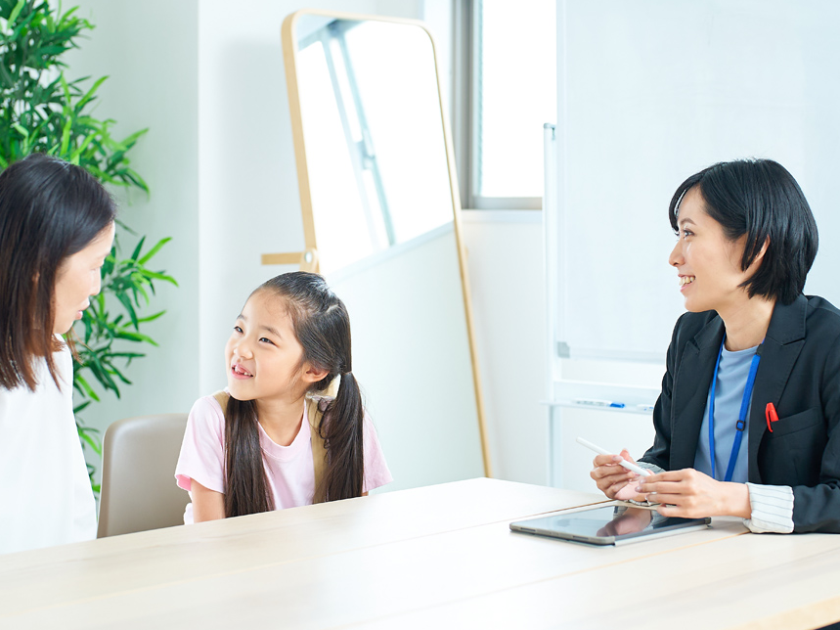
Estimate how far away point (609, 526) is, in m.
1.55
